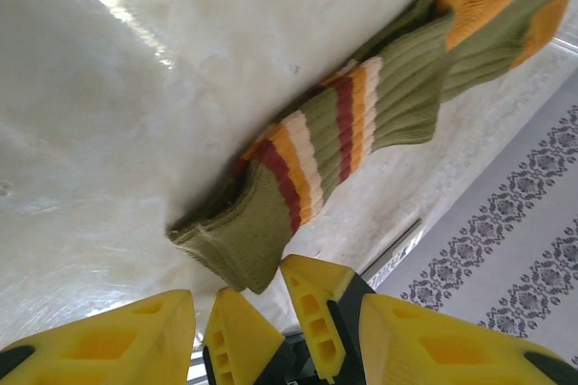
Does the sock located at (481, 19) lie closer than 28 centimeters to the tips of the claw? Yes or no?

Yes

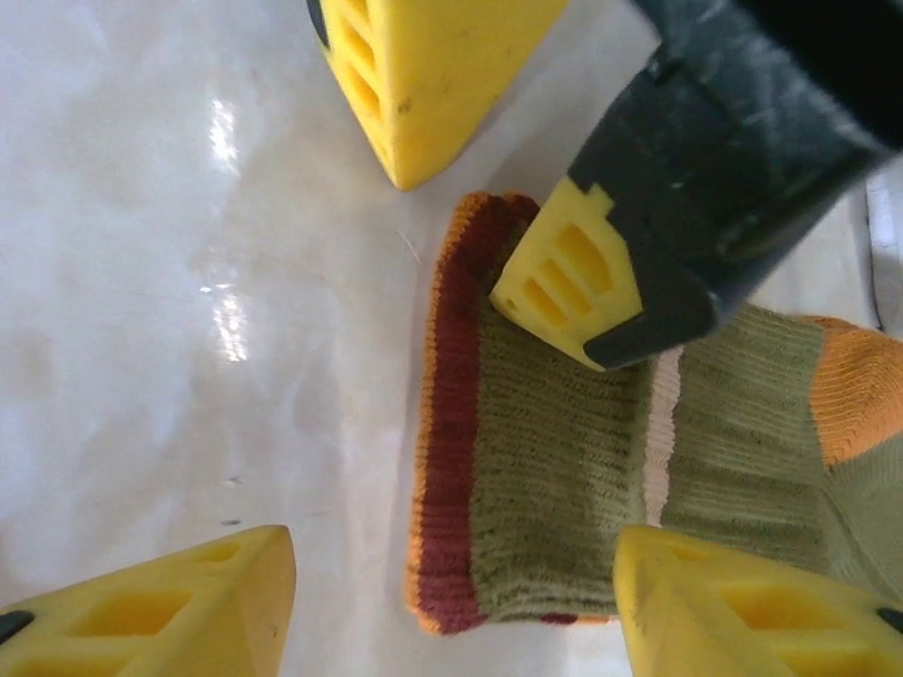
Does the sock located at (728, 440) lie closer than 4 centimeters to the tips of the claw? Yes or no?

No

